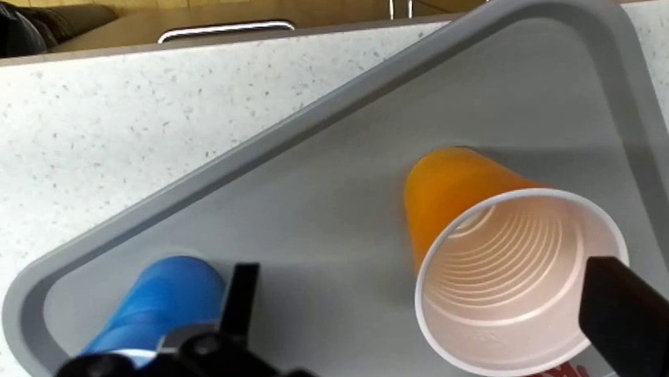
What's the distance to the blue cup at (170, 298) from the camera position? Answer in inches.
Depth: 12.4in.
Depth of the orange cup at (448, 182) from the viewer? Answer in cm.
Approximately 29.6cm.
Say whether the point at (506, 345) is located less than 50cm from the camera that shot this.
Yes
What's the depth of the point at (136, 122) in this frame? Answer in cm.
Maybe 34.1cm.
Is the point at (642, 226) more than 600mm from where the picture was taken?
No
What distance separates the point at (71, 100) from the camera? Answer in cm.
Its depth is about 33.3cm.
